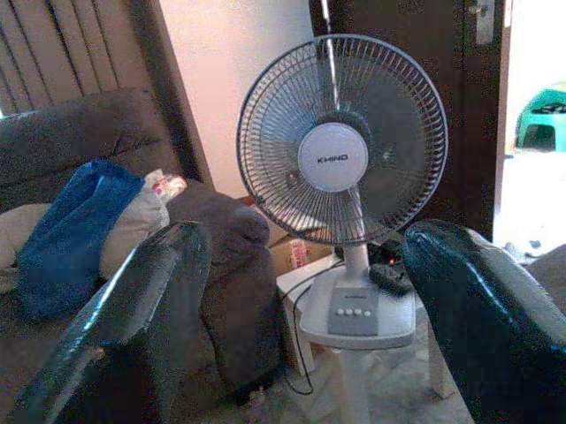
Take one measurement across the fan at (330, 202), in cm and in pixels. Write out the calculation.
Physical size ≈ 56.4 cm
Edges: (306, 334), (361, 36)
Apparent size = √((361 - 306)² + (334 - 36)²) = 303 px
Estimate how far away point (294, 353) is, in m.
1.029
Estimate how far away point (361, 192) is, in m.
0.613
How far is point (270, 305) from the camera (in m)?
0.941
